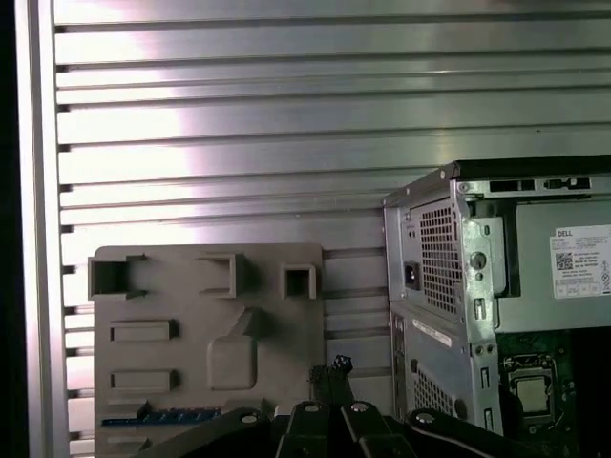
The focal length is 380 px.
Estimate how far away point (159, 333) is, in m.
0.347
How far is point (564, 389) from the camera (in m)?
0.366
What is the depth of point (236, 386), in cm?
22.3
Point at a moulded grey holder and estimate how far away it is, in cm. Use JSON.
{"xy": [225, 362], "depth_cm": 22.4}
